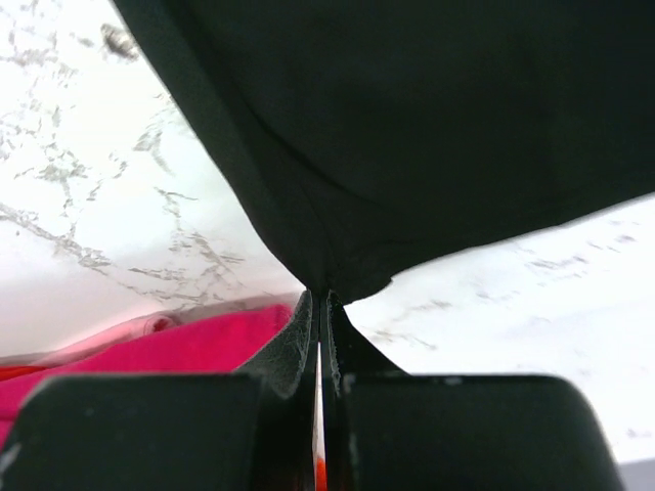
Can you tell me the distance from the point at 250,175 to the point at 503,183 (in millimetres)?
102

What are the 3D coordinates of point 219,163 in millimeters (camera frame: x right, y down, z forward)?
(-42, -33, 157)

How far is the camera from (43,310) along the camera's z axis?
0.203m

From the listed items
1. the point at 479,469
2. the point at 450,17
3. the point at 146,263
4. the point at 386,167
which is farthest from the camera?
the point at 146,263

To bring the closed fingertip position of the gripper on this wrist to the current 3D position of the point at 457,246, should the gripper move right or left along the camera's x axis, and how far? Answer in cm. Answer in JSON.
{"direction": "right", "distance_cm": 6.1}

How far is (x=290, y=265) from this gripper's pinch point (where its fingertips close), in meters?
0.038

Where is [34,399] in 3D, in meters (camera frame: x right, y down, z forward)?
(-0.025, 0.013, 0.034)

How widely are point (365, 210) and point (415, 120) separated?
0.136 ft

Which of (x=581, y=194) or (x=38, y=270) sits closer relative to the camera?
(x=581, y=194)

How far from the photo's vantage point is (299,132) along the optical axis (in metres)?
0.152

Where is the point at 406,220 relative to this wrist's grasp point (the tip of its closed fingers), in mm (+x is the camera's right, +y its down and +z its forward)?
(37, -32, 23)

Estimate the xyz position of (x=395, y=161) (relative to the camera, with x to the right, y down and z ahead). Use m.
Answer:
(0.028, -0.034, 0.158)

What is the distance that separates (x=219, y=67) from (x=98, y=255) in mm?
105

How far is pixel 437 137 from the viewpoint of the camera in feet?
0.501

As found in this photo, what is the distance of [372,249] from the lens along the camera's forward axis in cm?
17.9

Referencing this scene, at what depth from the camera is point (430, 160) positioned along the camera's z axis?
6.20 inches

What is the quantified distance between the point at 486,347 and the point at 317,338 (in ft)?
0.497

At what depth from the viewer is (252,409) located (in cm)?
3.4

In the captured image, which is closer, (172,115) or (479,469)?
(479,469)

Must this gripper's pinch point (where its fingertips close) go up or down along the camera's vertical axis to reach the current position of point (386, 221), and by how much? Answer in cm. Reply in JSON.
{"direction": "up", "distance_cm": 3.1}

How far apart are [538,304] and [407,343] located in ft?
0.226

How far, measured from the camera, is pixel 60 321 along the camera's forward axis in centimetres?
20.7

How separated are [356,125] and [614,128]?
97 millimetres

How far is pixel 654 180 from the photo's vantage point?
6.32 inches

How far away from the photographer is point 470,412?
32 mm

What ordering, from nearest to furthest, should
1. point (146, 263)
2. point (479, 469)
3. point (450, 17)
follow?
point (479, 469)
point (450, 17)
point (146, 263)

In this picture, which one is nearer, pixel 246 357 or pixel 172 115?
pixel 172 115
